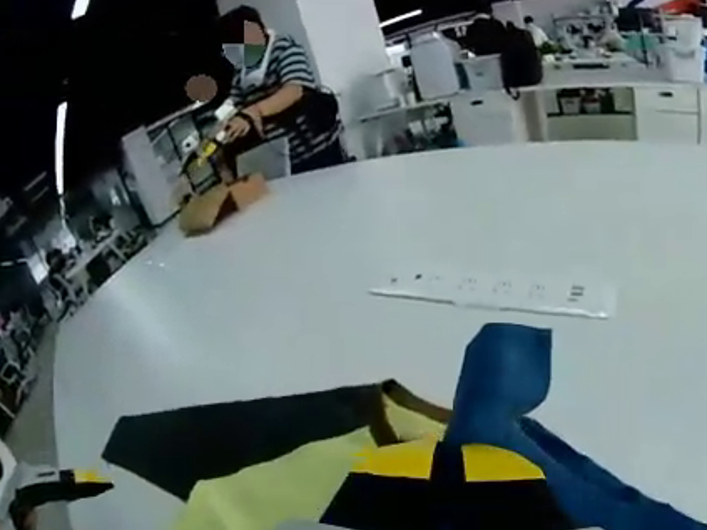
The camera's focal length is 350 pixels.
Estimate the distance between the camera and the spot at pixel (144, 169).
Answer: 4.9 metres
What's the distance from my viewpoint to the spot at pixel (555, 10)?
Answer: 4.0 metres
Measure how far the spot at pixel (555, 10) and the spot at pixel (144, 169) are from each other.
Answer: 7.1 metres
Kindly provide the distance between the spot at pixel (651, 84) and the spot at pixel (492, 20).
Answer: 1.0 metres
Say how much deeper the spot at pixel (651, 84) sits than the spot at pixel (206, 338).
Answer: 0.7 metres
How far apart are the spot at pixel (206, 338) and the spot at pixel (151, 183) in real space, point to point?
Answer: 5.7 metres
